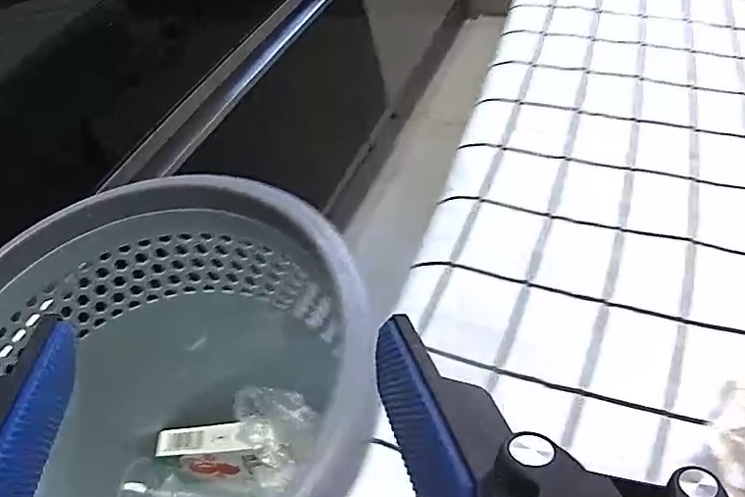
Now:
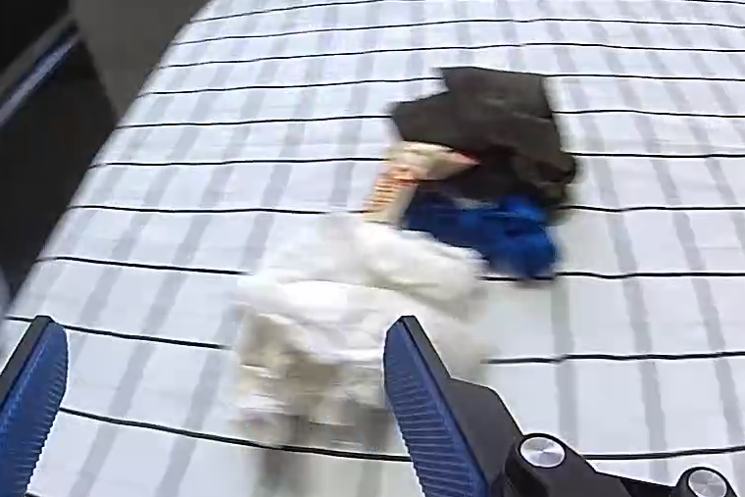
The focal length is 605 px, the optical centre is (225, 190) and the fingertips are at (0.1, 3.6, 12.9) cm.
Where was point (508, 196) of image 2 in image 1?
out of view
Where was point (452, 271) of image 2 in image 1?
out of view
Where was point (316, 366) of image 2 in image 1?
out of view
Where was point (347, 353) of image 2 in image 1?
out of view
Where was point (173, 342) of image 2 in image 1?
[612, 401]
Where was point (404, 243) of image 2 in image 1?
out of view
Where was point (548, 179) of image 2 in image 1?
out of view
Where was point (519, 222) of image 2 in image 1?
out of view
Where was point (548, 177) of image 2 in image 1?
out of view
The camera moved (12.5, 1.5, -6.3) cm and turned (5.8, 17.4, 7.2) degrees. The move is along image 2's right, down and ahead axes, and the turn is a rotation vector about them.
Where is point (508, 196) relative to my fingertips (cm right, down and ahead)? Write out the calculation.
In image 1: out of view, so can't triangulate
Depth ≈ 27.1 cm
Right of the camera ≈ 13.7 cm
Down from the camera ≈ 0.3 cm
From the fingertips = (right, down, depth) − fingertips = (13.7, 0.3, 27.1) − (0.1, 3.6, 12.9) = (13.6, -3.3, 14.2) cm
Would closing now pinch that exact spot? no
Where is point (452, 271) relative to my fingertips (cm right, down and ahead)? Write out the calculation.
In image 1: out of view, so can't triangulate
Depth ≈ 22.1 cm
Right of the camera ≈ 8.8 cm
Down from the camera ≈ 3.1 cm
From the fingertips = (right, down, depth) − fingertips = (8.8, 3.1, 22.1) − (0.1, 3.6, 12.9) = (8.7, -0.5, 9.2) cm
Would closing now pinch that exact spot? no
